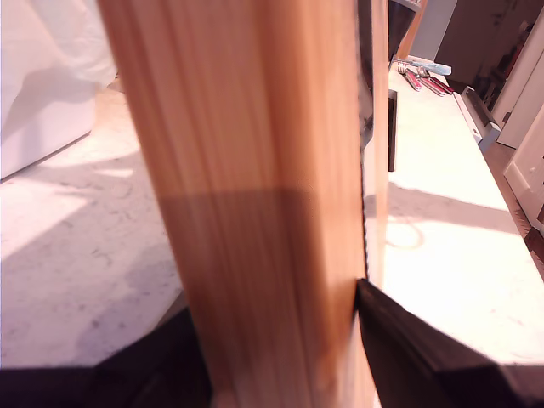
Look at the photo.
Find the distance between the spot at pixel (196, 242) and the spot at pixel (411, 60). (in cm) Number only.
115.6
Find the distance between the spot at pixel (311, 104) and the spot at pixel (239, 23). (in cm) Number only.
1.7
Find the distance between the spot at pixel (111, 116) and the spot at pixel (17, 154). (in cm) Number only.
15.4
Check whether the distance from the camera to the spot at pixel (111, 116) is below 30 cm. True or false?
False.
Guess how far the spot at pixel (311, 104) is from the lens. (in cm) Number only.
6.6
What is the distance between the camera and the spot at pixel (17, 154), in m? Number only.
0.297
